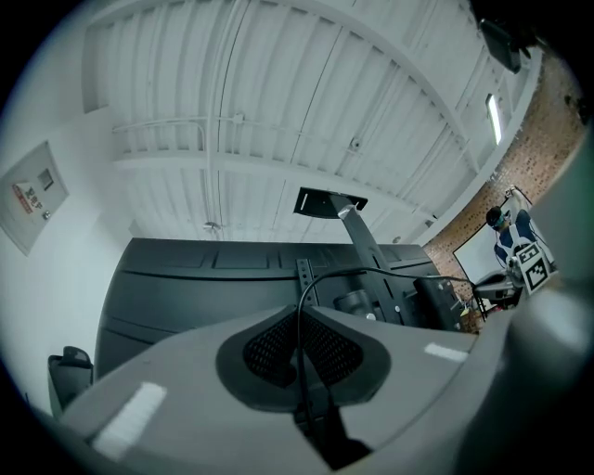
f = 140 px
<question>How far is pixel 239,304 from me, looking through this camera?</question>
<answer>around 24.3 centimetres</answer>
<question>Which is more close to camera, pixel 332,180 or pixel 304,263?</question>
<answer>pixel 304,263</answer>
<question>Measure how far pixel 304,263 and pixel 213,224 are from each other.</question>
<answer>around 138.6 centimetres</answer>
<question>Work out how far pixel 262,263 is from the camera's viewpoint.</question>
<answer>around 32.3 centimetres</answer>
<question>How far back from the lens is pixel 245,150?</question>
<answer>around 117.9 centimetres</answer>
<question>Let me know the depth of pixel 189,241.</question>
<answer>around 32.3 centimetres</answer>
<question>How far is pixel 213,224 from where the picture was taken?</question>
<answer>around 134.5 centimetres</answer>
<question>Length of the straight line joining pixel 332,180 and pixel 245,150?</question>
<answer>around 96.2 centimetres</answer>
